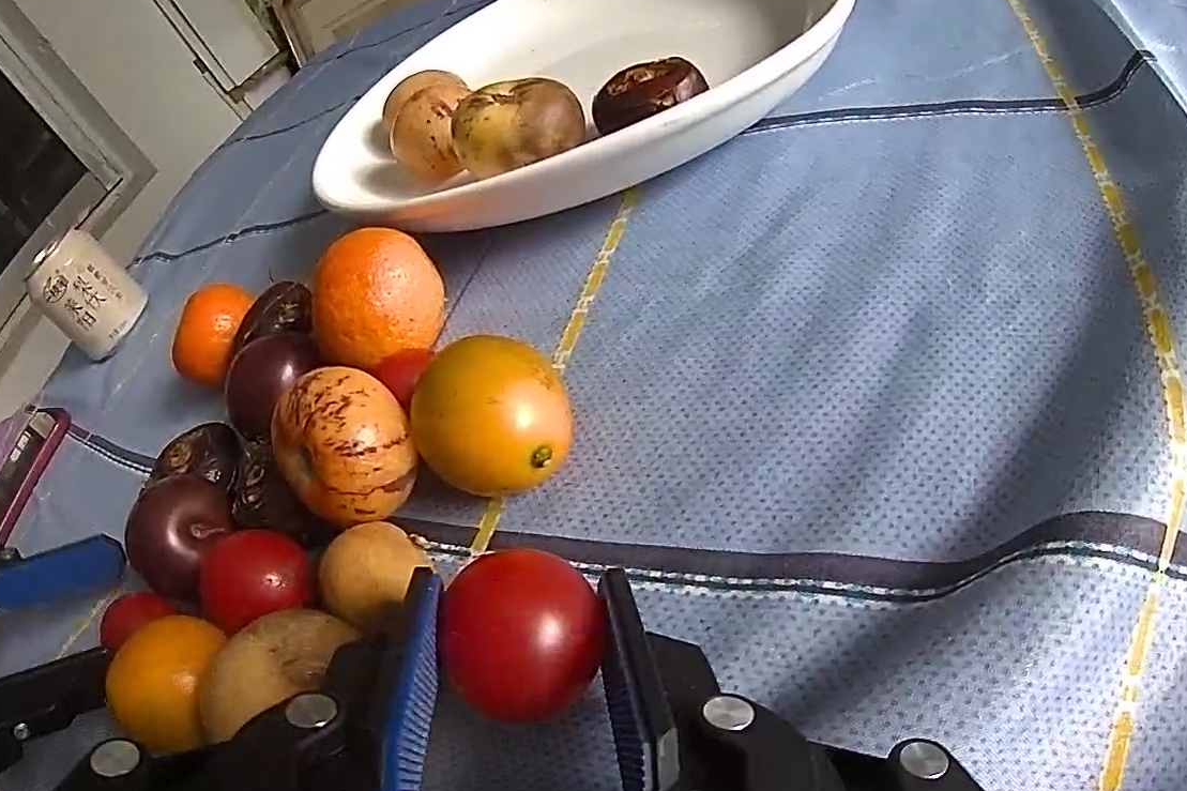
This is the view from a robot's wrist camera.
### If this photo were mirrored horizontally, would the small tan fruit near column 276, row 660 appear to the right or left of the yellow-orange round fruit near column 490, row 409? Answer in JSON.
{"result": "right"}

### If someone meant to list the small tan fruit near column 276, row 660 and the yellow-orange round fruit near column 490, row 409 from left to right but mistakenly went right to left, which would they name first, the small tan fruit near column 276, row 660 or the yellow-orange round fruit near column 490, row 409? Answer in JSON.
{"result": "the yellow-orange round fruit"}

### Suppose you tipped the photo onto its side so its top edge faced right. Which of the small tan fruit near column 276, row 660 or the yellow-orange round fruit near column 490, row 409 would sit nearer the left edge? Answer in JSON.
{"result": "the small tan fruit"}

